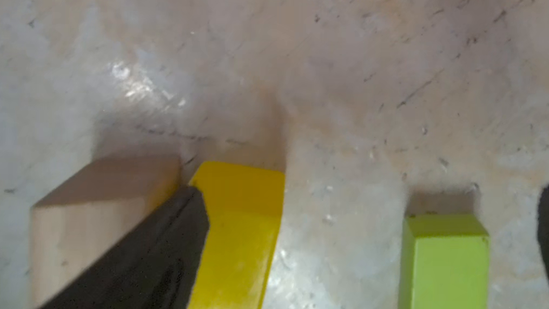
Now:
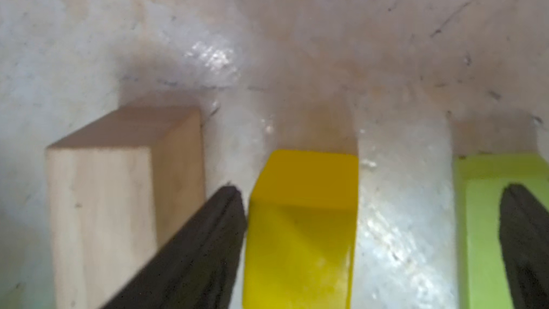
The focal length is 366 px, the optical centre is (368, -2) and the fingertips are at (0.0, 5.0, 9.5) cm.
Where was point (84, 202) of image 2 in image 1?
[71, 259]
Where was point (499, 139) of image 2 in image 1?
[443, 201]
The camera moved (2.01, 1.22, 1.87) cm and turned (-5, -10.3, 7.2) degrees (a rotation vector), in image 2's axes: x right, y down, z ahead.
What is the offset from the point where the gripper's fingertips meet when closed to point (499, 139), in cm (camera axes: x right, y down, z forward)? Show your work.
In image 1: (443, 201)
Lens distortion: small
Without the rotation = (443, 201) rotated by (5, 10.3, -7.2) degrees = (534, 157)
Disparity in x = 534 - 499 = 35 px
Pixels from centre = 534 - 368 = 166 px
Depth = (focal length × move right - pixels from centre × move ahead) / disparity = (366 × 2.01 - 166 × 1.87) / 35 = (735.66 - 310.42) / 35 = 425.24 / 35 = 12.1 cm
Right of the camera ≈ 4.4 cm
Down from the camera ≈ 4.4 cm
From the fingertips = (right, down, depth) - fingertips = (4.4, 4.4, 12.1) - (0.0, 5.0, 9.5) = (4.4, -0.6, 2.6) cm
If I closed now, would that point be between the fingertips? no
